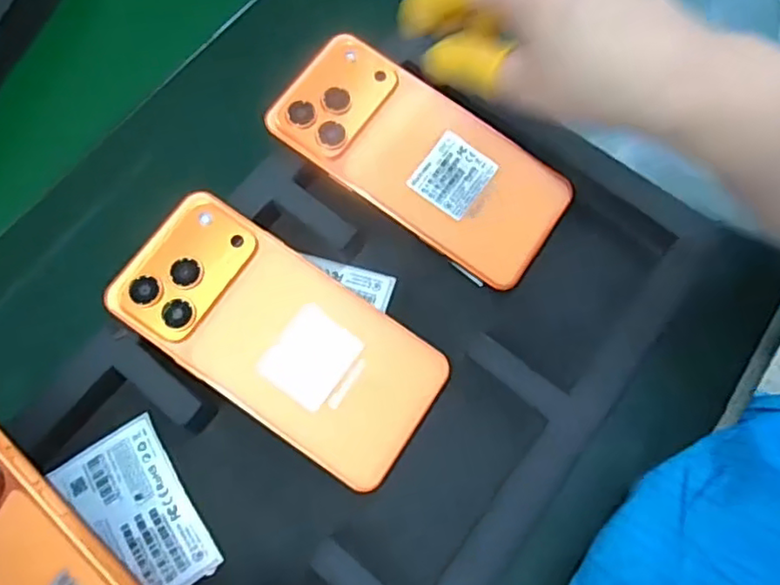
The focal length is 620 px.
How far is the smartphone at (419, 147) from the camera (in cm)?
34.3
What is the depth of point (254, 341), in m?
0.306
